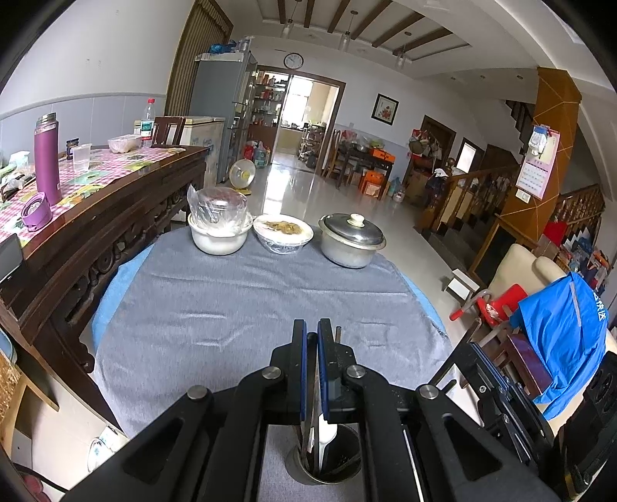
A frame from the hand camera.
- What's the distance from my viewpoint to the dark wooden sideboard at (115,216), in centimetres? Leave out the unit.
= 39.0
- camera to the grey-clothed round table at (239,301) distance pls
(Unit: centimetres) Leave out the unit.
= 49.4
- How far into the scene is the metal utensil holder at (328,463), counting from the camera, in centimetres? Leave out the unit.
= 23.2
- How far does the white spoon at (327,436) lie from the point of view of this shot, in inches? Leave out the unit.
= 8.4
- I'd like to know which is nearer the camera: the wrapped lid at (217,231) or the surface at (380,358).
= surface at (380,358)
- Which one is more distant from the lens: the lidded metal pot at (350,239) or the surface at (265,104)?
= surface at (265,104)
